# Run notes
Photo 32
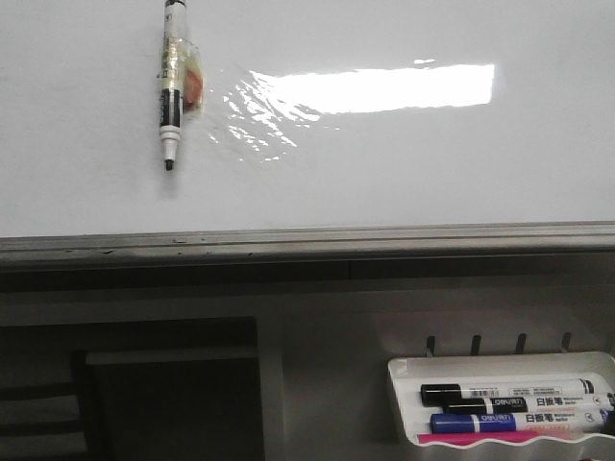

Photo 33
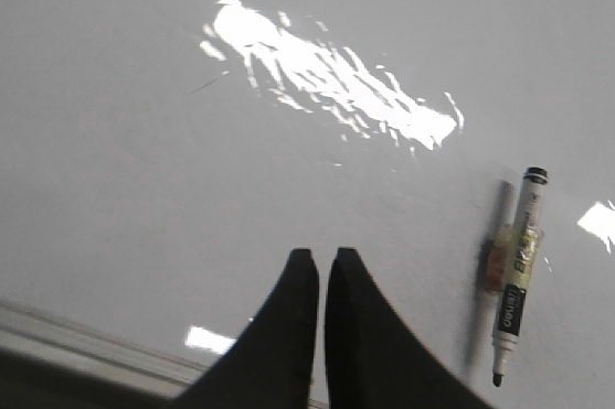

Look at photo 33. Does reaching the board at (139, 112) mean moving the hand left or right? left
